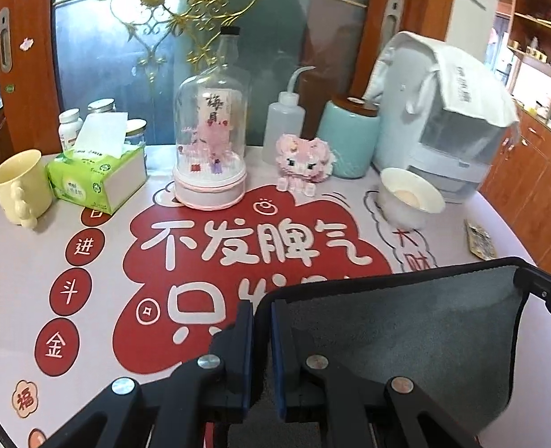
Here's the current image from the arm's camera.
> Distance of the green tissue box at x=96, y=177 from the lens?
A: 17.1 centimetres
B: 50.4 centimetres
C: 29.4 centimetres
C
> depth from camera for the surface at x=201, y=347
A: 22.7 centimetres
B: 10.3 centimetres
A
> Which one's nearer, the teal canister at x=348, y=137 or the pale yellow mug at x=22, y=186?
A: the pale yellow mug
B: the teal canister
A
